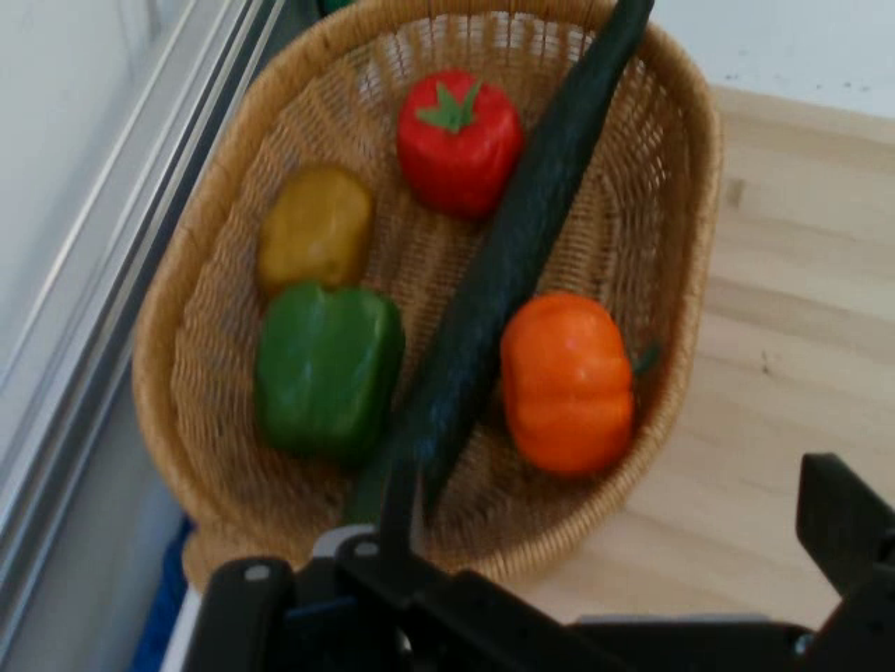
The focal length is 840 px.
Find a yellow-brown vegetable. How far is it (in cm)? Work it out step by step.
Pixel: (315, 227)
Opposite edges: (260, 227), (371, 237)
Span in the image = sqrt((371 - 260)^2 + (237 - 227)^2) = 111 px
True span: about 6.0 cm
Distance from the camera = focal length * true span / span in the image = 840 * 6.0 / 111 = 45.4 cm
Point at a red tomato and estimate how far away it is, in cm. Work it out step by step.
Pixel: (459, 139)
Opposite edges: (425, 205), (482, 83)
Span in the image = sqrt((482 - 425)^2 + (205 - 83)^2) = 135 px
True span: about 7.4 cm
Distance from the camera = focal length * true span / span in the image = 840 * 7.4 / 135 = 46.0 cm
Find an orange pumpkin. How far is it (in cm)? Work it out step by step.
Pixel: (565, 382)
Opposite edges: (567, 291), (567, 478)
Span in the image = 478 - 291 = 187 px
True span: about 8.5 cm
Distance from the camera = focal length * true span / span in the image = 840 * 8.5 / 187 = 38.2 cm
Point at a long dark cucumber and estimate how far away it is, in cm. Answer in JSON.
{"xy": [509, 268], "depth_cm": 42.8}
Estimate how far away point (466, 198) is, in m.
0.471
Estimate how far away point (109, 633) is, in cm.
63.0
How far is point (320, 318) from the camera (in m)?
0.408
